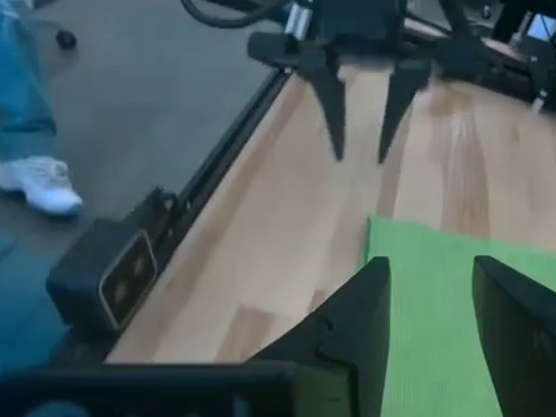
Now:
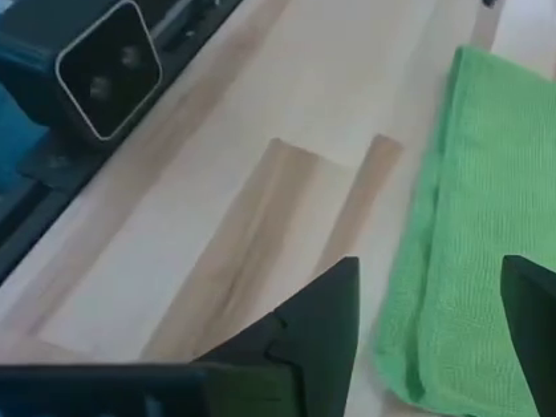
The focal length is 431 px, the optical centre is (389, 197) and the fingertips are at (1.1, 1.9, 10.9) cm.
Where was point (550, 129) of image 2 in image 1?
[440, 263]
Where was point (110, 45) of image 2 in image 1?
[129, 262]
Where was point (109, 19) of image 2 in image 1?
[132, 246]
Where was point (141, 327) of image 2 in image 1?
out of view
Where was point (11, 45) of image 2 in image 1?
[68, 279]
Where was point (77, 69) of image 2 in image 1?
[110, 283]
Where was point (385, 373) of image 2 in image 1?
out of view
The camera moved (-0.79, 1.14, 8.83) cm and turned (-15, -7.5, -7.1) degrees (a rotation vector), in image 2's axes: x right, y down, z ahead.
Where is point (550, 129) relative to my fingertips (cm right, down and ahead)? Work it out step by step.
Same point in image 1: (440, 263)
Lens distortion: small
Corrected for the turn = (440, 263) rotated by (15, 7.5, 7.1) degrees = (496, 159)
Shift in x = 496 − 550 = -54 px
Pixels from centre = 496 − 389 = 107 px
Depth = (focal length × move right − pixels from centre × move ahead) / shift = (431 × (-0.79) − 107 × 8.83) / (-54) = (-340.49 − 944.81) / (-54) = -1285.3 / (-54) = 23.8 cm
Right of the camera = (x − centre x) × depth / focal length = (550 − 389) × 23.8 / 431 = 8.9 cm
Down from the camera = (y − centre y) × depth / focal length = (129 − 197) × 23.8 / 431 = -3.8 cm
From the fingertips = (right, down, depth) − fingertips = (8.9, -3.8, 23.8) − (1.1, 1.9, 10.9) = (7.8, -5.7, 12.9) cm
Between the fingers? no
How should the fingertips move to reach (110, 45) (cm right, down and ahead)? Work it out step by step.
Same point in image 1: (129, 262)
Lens distortion: small
Corrected for the turn = (129, 262) rotated by (15, 7.5, 7.1) degrees = (201, 121)
Shift in x = 201 − 110 = 91 px
Pixels from centre = 201 − 389 = -188 px
Depth = (focal length × move right − pixels from centre × move ahead) / shift = (431 × (-0.79) − (-188) × 8.83) / 91 = (-340.49 − (-1660.04)) / 91 = 1319.55 / 91 = 14.5 cm
Right of the camera = (x − centre x) × depth / focal length = (110 − 389) × 14.5 / 431 = -9.4 cm
Down from the camera = (y − centre y) × depth / focal length = (45 − 197) × 14.5 / 431 = -5.1 cm
From the fingertips = (right, down, depth) − fingertips = (-9.4, -5.1, 14.5) − (1.1, 1.9, 10.9) = (-10.5, -7.0, 3.6) cm
Between the fingers? no
